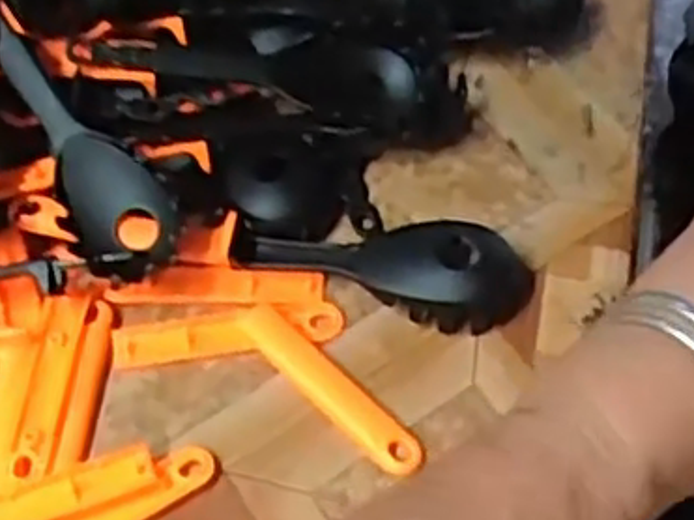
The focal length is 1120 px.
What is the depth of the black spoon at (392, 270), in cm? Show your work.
Edges: (242, 230), (511, 321)
Physical size parallel to the image plane ≈ 9.6 cm
Apparent size = √((511 - 242)² + (321 - 230)²) = 284 px
Depth = focal length × physical size / apparent size = 1120 × 9.6 / 284 = 37.9 cm
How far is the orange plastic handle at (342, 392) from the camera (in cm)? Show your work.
Edges: (247, 310), (416, 471)
Physical size parallel to the image plane ≈ 7.5 cm
Apparent size = √((416 - 247)² + (471 - 310)²) = 233 px
Depth = focal length × physical size / apparent size = 1120 × 7.5 / 233 = 36.1 cm
